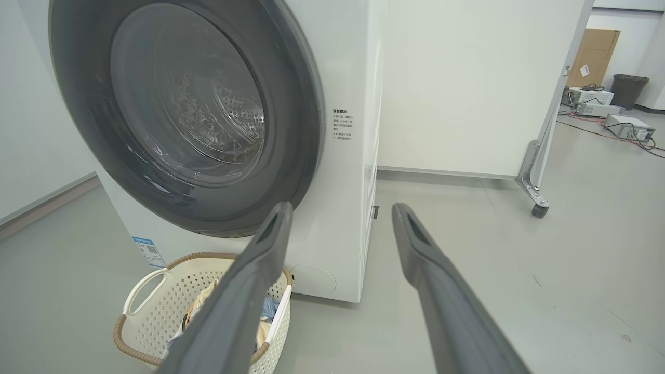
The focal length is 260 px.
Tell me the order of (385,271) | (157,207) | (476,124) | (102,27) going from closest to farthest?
1. (102,27)
2. (157,207)
3. (385,271)
4. (476,124)

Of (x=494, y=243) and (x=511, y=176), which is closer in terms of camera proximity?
(x=494, y=243)

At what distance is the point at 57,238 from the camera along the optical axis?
827 millimetres

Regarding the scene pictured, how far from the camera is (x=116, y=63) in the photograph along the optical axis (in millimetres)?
378

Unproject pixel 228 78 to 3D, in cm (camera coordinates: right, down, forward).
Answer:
(-15.3, -15.9, 38.1)

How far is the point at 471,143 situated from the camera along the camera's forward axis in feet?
3.079

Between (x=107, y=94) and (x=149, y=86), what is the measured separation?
0.204ft

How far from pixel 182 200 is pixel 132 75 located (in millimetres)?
218

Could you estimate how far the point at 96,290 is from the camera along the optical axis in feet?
2.067

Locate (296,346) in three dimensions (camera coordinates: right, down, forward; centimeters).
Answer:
(-6.9, 33.1, 51.6)

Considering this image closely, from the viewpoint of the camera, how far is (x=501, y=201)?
37.01 inches

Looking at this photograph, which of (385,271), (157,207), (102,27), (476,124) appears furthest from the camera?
(476,124)

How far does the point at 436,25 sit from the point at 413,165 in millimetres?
481

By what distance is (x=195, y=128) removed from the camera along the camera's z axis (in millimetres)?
441

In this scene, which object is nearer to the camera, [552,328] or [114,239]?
[552,328]

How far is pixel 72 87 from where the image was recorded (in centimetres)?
35.8

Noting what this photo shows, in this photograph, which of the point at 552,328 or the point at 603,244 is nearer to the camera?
the point at 552,328

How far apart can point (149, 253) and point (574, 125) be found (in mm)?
2476

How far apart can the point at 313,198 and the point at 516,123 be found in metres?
0.850

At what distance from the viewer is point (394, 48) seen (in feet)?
2.739

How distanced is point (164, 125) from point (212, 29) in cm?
20.3

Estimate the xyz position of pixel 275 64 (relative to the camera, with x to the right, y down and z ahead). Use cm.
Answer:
(-6.8, -14.9, 31.7)

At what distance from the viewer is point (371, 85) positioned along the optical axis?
14.33 inches
